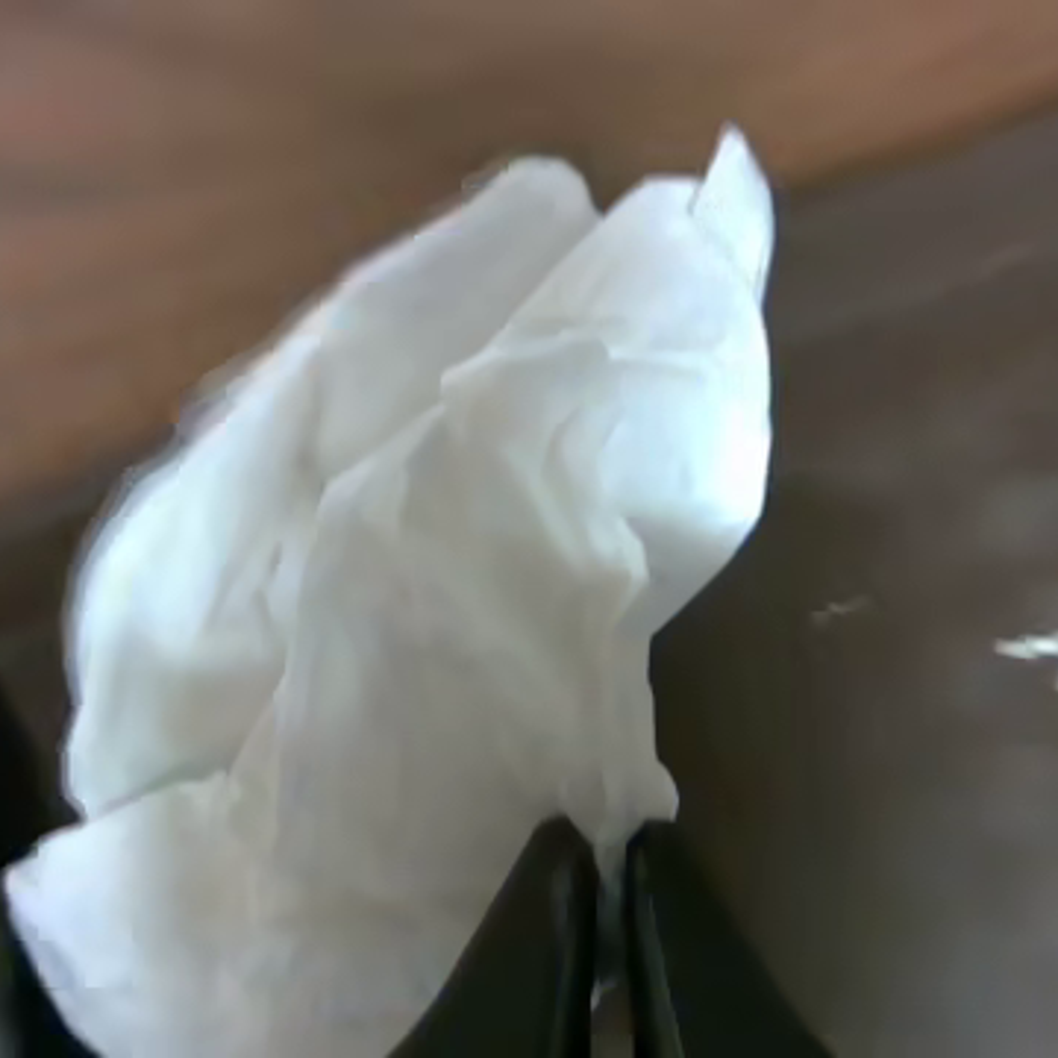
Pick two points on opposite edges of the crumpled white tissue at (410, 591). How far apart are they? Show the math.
Physical size ~ 7.3 cm
Edges: (101, 528), (648, 640)
Size in the image = sqrt((648 - 101)**2 + (640 - 528)**2) = 558 px
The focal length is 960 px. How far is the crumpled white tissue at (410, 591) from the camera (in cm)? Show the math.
Depth = focal length * physical size / size in the image = 960 * 7.3 / 558 = 12.6 cm
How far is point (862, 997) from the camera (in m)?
0.12
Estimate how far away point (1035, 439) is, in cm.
14.1
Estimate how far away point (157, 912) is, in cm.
12.1
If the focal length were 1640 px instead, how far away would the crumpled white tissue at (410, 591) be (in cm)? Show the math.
Depth = focal length * physical size / size in the image = 1640 * 7.3 / 558 = 21.5 cm
